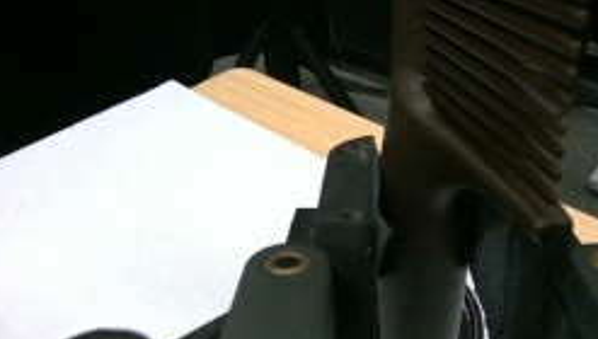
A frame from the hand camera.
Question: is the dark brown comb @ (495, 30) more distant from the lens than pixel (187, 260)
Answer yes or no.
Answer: no

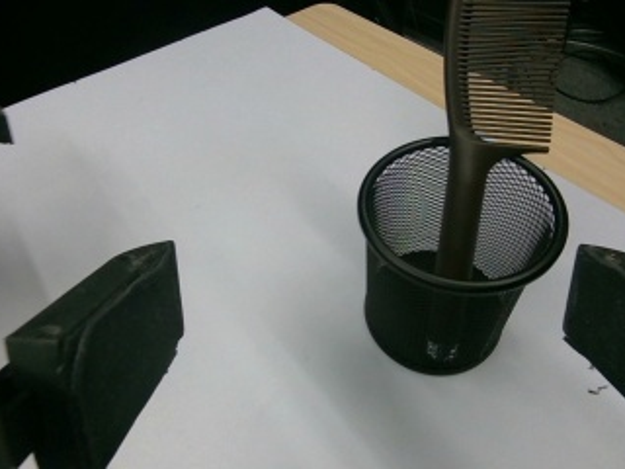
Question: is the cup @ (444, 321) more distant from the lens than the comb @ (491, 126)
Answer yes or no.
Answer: yes

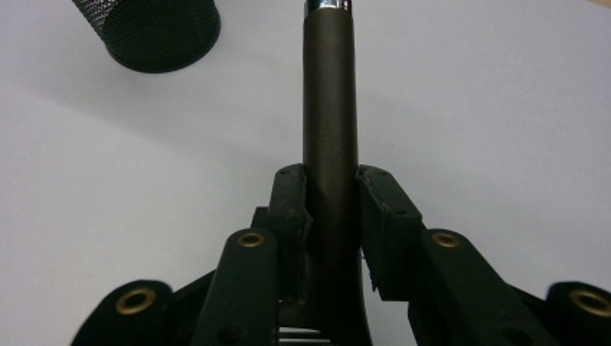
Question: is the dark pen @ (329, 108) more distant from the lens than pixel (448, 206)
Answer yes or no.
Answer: no

